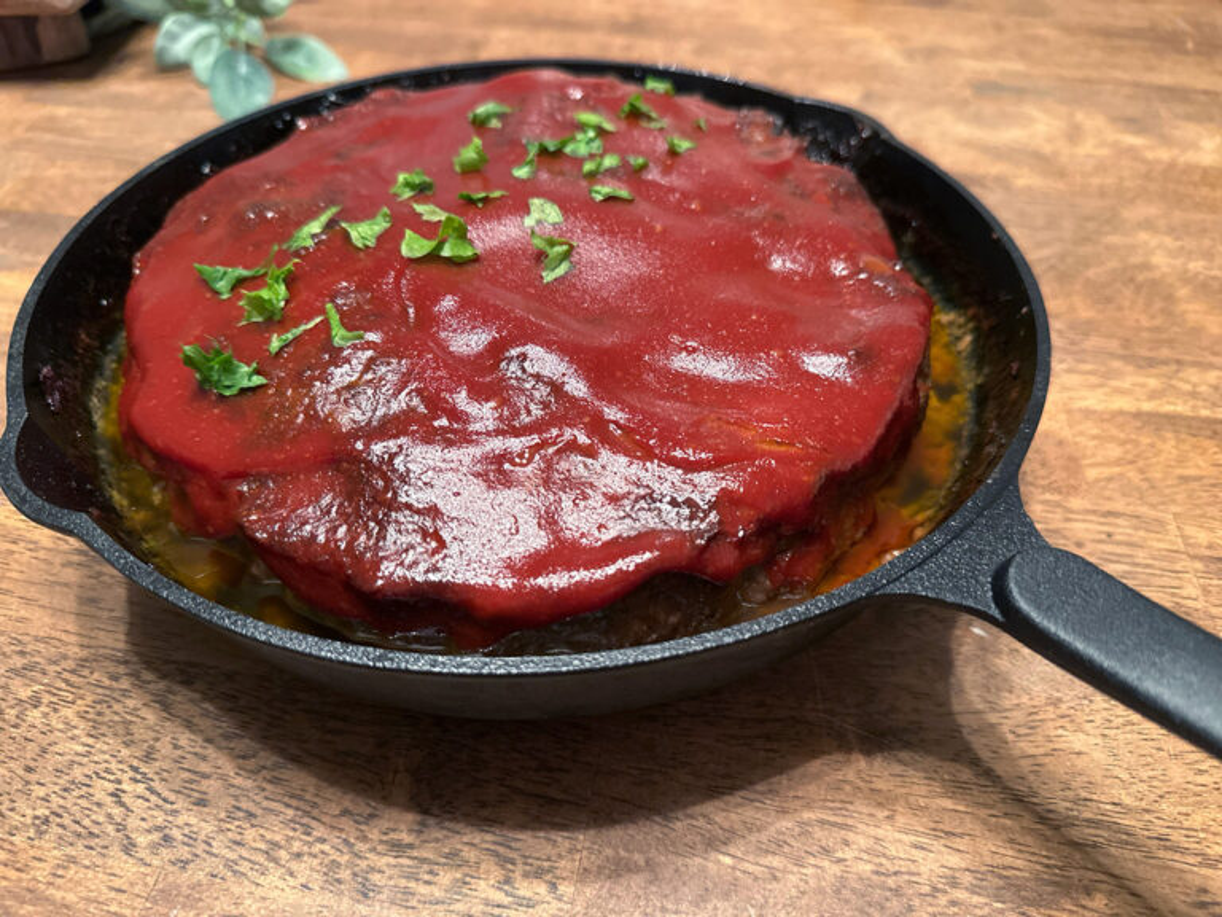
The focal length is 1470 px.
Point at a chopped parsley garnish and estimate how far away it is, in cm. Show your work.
Location: (221, 370)
Endpoints: (183, 355), (266, 384)
Apparent span = √((266 - 183)² + (384 - 355)²) = 88 px
True span ≈ 2.3 cm
Distance from the camera = focal length × true span / apparent span = 1470 × 2.3 / 88 = 38.4 cm
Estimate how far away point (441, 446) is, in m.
0.37
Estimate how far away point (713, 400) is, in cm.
37.8
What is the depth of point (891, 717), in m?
0.40
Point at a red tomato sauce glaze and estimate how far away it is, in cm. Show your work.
Location: (521, 370)
Endpoints: (126, 382), (928, 331)
Apparent span = √((928 - 126)² + (382 - 331)²) = 804 px
True span ≈ 21.1 cm
Distance from the camera = focal length × true span / apparent span = 1470 × 21.1 / 804 = 38.6 cm
